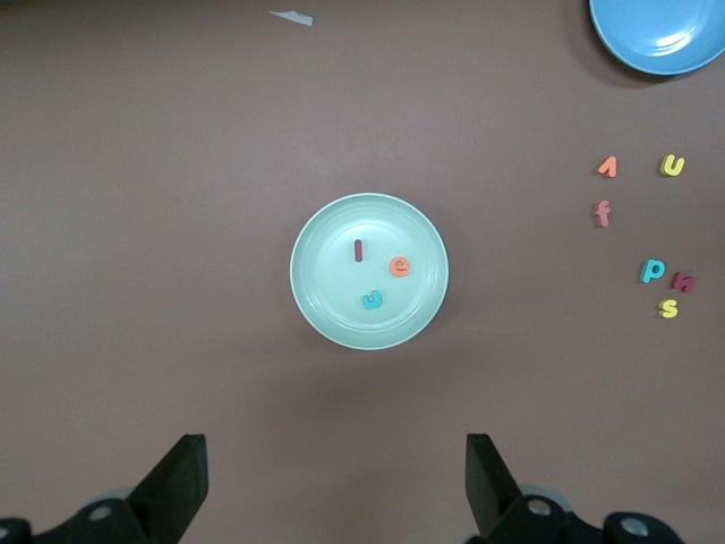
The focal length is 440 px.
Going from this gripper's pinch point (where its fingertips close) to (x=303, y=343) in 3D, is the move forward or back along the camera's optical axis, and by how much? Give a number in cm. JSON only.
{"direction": "forward", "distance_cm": 41.9}

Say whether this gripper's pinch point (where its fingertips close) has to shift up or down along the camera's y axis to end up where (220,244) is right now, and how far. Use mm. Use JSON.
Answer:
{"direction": "up", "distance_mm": 105}

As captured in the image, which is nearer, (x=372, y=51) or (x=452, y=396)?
(x=372, y=51)

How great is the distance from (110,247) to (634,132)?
27.23 inches

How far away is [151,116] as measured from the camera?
0.545 m

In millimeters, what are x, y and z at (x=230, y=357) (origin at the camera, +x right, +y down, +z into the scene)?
(-180, 107, 584)

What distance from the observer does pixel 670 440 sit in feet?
1.999

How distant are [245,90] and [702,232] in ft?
2.040

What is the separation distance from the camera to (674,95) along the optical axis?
1.817 feet

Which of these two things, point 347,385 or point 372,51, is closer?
point 372,51

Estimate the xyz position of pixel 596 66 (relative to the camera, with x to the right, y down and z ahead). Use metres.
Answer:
(0.290, -0.265, 0.548)

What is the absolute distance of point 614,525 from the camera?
0.317 feet

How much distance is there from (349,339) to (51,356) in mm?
399

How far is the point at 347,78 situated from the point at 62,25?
0.351 metres

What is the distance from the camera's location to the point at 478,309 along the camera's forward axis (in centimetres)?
58.2

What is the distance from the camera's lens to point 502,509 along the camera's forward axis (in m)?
0.113

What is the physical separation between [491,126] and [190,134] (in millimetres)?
379

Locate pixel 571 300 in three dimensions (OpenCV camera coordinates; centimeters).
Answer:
(27.4, 3.2, 58.3)

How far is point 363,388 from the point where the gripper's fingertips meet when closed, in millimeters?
437

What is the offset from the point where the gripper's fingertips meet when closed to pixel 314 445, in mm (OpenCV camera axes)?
(-61, 169, 436)

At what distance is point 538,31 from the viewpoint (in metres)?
0.542

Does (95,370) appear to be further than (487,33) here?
Yes

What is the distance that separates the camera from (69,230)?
0.560 meters

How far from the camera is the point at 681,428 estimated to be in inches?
23.92

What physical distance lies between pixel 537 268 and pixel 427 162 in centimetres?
20.0
